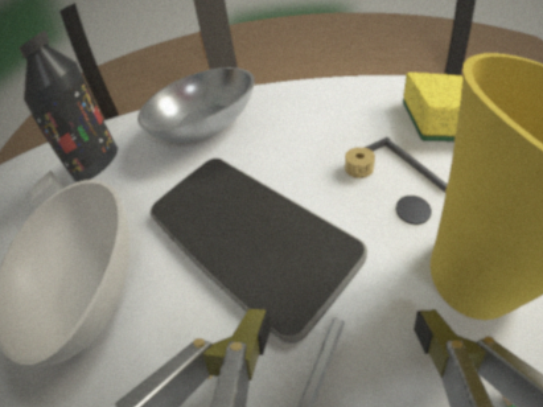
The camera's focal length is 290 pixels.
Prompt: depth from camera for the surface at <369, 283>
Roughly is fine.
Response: 0.15 m

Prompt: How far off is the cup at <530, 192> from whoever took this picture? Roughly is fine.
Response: 0.05 m

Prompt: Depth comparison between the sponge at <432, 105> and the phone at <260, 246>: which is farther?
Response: the sponge

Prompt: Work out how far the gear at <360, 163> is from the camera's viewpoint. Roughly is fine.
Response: 0.19 m

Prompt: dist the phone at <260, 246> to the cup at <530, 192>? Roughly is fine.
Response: 0.14 m

